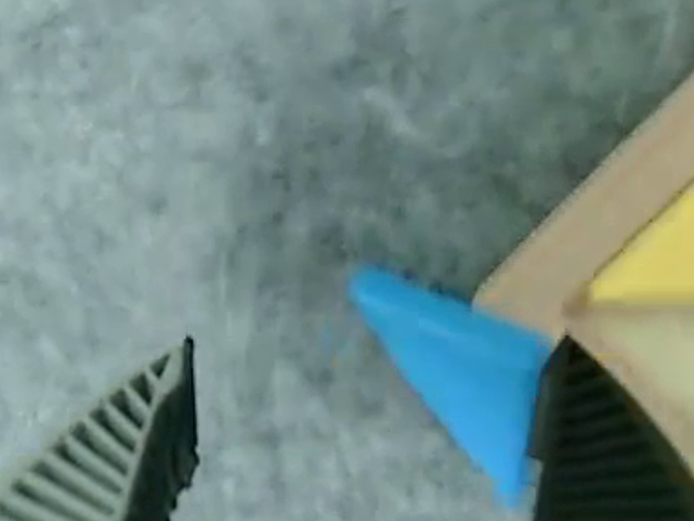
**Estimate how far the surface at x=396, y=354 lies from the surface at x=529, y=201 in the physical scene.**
Around 3.4 centimeters, point to point.

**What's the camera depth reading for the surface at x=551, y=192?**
Somewhere near 14.0 centimeters.

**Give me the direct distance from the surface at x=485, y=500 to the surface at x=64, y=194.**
Approximately 9.2 centimeters.

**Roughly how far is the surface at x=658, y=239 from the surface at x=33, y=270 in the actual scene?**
Approximately 10.7 centimeters.

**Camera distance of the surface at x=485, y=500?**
Roughly 14.8 centimeters.

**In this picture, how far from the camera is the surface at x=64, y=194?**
Depth: 14.4 centimeters.

